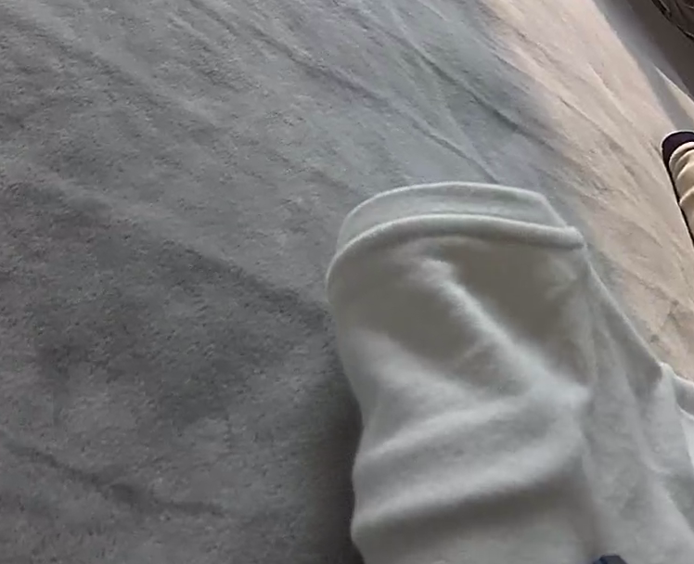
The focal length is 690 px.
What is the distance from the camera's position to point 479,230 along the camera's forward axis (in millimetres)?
163

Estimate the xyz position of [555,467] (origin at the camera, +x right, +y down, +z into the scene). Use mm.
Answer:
(41, 37, 131)

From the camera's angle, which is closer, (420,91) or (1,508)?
(1,508)

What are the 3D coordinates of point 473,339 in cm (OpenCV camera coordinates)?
(2.8, 1.2, 14.9)

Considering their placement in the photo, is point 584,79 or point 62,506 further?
point 584,79

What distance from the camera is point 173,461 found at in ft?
0.462

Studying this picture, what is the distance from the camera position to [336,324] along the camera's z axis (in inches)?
6.55

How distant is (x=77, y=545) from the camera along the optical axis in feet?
0.389

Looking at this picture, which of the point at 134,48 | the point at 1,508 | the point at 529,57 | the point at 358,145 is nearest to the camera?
the point at 1,508

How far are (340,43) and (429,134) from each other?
0.055 metres

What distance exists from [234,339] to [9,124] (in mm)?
81

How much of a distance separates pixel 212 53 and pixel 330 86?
0.052 metres

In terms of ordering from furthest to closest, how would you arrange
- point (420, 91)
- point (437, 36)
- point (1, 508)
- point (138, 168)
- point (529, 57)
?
point (529, 57)
point (437, 36)
point (420, 91)
point (138, 168)
point (1, 508)

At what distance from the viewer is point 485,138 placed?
0.322 metres

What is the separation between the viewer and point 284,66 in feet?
0.819

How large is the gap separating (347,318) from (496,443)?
4.8 centimetres

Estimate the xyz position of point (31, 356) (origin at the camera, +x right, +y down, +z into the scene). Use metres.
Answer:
(-0.067, 0.013, 0.134)

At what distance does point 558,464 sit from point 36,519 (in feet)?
0.341

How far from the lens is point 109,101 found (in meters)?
0.183

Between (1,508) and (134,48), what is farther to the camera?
(134,48)

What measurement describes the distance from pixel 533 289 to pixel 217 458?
3.28 inches

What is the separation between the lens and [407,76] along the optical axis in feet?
0.991

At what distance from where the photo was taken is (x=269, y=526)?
0.145 metres
